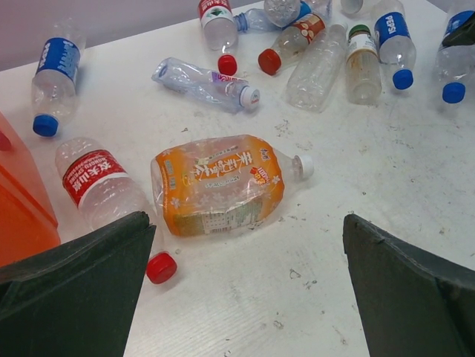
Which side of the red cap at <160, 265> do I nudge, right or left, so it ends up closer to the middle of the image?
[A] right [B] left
B
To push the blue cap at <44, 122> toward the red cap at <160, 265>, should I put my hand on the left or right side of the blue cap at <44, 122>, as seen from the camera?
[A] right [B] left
B
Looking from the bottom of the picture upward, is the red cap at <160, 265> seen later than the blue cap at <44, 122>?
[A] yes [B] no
B
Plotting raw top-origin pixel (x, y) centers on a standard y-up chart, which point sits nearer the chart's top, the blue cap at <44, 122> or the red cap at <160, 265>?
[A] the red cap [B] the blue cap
A
